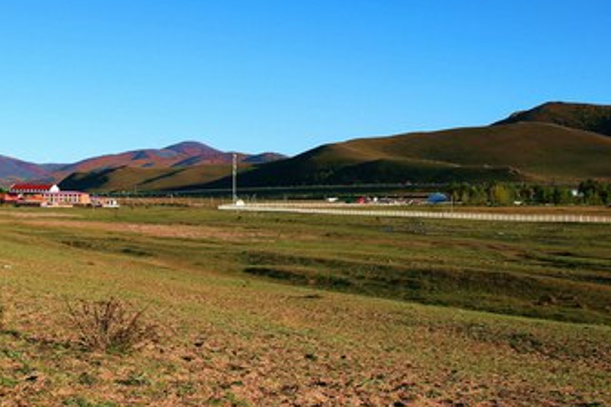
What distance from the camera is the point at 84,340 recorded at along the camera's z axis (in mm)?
12226

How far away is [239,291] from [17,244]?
17.9 m

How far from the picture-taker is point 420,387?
12.1 m

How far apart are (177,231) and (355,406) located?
5189cm

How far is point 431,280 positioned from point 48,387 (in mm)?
24025

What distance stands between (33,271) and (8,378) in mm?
15216

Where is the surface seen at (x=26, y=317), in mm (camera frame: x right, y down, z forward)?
(-4965, 2031, 14468)

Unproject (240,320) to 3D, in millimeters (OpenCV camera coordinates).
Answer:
(-1384, 2454, 17582)

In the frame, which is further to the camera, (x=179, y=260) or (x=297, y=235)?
(x=297, y=235)

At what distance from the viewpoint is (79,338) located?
12.8m

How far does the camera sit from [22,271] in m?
23.7

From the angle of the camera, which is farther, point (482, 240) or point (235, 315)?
point (482, 240)

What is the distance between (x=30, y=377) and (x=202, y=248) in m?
35.2

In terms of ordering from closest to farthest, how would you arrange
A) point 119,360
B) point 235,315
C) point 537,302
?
point 119,360 → point 235,315 → point 537,302

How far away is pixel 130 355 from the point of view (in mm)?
12060

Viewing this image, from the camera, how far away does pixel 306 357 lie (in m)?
13.7

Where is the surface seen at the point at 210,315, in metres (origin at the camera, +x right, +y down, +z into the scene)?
(-2.08, 2.41, 17.97)

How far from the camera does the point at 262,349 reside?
45.7 ft

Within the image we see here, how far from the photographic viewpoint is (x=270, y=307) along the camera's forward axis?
69.3 feet

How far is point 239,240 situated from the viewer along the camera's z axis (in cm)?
5148

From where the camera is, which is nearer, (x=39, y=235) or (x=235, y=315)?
(x=235, y=315)

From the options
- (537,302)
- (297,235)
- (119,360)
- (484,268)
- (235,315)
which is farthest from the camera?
(297,235)

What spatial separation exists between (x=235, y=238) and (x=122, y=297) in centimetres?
3362
